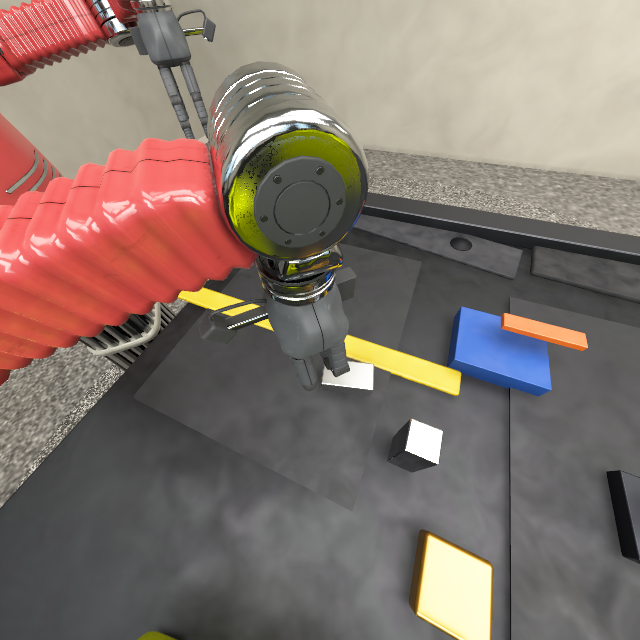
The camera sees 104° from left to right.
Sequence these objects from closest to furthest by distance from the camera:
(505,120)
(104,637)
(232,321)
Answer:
(232,321) → (104,637) → (505,120)

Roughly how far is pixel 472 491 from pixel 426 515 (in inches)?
3.08

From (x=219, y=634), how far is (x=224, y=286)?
1.902 feet

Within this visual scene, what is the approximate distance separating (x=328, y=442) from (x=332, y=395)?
7.7 cm

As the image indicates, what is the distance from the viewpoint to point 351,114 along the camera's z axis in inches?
111.80

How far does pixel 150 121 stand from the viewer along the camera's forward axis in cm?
287.3

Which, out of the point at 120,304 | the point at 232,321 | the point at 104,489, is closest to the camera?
the point at 120,304

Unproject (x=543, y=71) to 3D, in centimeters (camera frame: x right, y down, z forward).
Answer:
(187.1, -208.1, 208.5)

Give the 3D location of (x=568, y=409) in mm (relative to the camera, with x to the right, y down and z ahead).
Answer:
(415, 149, 415)

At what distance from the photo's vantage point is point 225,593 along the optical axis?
31.6cm

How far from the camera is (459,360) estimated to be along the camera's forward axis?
0.441m

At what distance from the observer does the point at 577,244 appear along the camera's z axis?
1.978 feet

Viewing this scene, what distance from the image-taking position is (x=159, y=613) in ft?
1.013

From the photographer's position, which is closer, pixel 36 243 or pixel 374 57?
pixel 36 243

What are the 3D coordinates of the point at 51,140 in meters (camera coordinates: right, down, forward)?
(-2.371, -1.585, 2.200)

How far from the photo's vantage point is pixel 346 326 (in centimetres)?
22.8

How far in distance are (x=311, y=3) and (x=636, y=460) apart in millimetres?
3728

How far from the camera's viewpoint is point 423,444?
29.6 centimetres

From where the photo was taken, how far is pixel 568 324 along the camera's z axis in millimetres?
509

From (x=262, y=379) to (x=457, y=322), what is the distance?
40.0 cm

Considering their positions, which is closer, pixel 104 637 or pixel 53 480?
pixel 104 637
